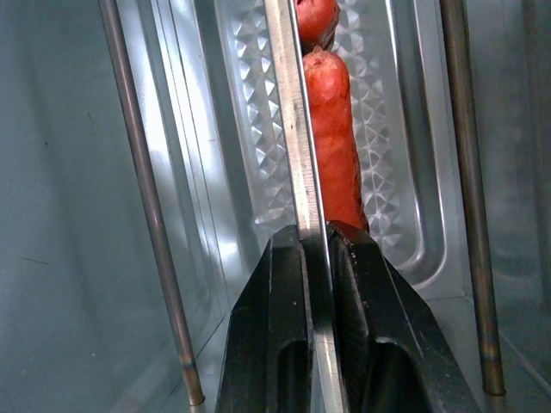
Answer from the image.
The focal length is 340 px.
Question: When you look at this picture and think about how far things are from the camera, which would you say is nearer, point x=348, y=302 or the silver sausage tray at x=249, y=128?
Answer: point x=348, y=302

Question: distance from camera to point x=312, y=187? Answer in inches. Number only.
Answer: 3.1

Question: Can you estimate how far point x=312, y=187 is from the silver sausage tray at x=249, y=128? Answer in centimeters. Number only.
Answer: 14.7

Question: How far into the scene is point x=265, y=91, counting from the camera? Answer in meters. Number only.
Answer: 0.210

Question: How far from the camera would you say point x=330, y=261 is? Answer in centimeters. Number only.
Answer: 7.8

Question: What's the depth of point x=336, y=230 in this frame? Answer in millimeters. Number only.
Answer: 82

